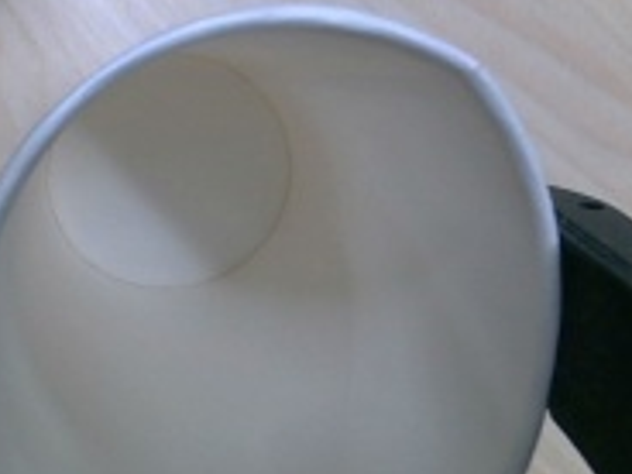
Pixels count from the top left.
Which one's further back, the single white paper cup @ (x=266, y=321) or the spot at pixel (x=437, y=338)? single white paper cup @ (x=266, y=321)
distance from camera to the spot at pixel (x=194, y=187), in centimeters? 16.2
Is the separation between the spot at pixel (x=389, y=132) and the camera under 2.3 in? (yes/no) No
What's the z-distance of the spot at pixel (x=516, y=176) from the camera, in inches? 3.3
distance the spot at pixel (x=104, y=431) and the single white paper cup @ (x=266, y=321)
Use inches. 1.9
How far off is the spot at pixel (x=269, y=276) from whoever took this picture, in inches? 6.1
